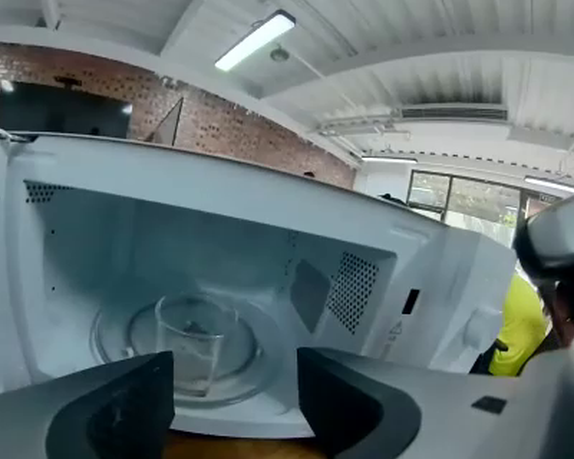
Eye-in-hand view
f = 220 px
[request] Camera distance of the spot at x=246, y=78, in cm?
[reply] 319.7 cm
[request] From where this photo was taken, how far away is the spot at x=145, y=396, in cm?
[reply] 5.1 cm
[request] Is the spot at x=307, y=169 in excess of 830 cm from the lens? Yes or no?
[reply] no
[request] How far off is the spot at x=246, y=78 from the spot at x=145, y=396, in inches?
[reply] 162.0 in
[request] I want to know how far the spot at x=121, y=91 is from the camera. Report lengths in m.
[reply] 1.997 m
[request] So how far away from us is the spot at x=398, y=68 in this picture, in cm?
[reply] 233.8 cm
